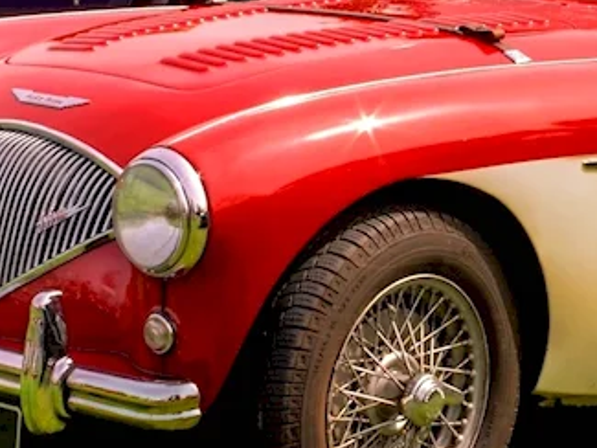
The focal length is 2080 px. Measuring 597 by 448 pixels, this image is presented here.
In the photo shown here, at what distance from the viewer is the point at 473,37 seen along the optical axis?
4964mm

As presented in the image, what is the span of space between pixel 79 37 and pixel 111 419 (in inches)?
49.1

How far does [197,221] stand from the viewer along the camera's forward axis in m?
4.07

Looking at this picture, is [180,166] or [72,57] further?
[72,57]

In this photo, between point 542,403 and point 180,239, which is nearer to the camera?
point 180,239

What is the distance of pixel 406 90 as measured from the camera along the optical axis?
14.6 ft

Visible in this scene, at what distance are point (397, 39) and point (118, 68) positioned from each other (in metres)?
0.68

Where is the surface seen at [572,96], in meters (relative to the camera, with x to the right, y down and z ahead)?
(0.62, -0.29, 4.69)

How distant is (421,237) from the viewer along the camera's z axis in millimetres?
4346

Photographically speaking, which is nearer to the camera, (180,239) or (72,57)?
(180,239)

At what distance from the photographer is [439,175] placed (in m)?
4.37

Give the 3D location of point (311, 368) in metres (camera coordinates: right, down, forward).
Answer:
(0.03, 0.29, 4.22)

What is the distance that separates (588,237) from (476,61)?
488 millimetres

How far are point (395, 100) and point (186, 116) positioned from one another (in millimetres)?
444

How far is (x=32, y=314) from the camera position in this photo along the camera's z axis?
425 centimetres

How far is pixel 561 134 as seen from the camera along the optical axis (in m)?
4.61

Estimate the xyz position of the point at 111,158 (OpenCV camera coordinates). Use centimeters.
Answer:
(-39, -14, 437)

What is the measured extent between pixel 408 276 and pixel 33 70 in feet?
3.51

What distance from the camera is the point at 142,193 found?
13.6 ft

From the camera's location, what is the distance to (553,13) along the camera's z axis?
5.38 metres

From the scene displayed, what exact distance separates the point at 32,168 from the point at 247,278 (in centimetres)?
63
